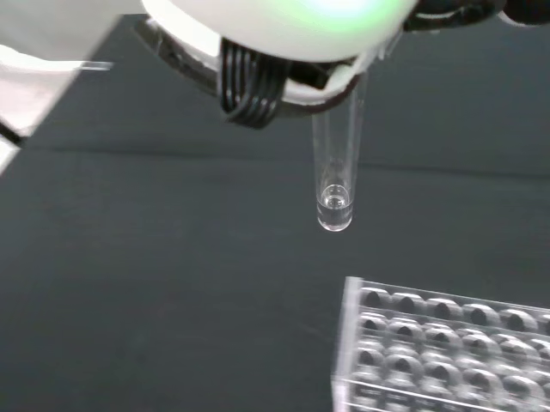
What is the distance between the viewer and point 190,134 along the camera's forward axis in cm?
64.9

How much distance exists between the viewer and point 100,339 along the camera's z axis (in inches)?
18.25

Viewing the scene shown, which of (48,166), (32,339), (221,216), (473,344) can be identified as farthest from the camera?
(48,166)

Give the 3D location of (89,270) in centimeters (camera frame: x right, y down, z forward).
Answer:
(-18.4, 6.3, 51.7)

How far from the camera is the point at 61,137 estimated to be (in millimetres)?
670

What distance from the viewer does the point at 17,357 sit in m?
0.46

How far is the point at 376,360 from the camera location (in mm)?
414

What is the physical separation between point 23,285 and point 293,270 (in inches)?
10.32

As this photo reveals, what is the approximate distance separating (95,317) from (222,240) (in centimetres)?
13.6

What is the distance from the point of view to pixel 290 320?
456 millimetres

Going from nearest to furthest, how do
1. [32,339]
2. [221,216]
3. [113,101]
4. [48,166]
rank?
1. [32,339]
2. [221,216]
3. [48,166]
4. [113,101]

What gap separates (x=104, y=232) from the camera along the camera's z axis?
0.55 meters

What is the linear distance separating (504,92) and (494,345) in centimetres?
35.9

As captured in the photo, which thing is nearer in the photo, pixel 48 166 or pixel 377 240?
pixel 377 240

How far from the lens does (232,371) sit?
0.43 metres

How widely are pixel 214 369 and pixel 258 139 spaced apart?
0.29 m

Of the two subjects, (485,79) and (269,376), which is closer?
(269,376)

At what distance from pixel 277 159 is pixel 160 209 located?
0.14m

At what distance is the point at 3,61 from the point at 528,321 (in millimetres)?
1952

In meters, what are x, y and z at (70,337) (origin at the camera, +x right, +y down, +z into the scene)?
(-0.182, 0.116, 0.468)

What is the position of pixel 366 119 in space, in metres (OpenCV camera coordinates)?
(0.108, -0.106, 0.636)

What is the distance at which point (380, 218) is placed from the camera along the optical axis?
0.53 metres

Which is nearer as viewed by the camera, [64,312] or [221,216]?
[64,312]
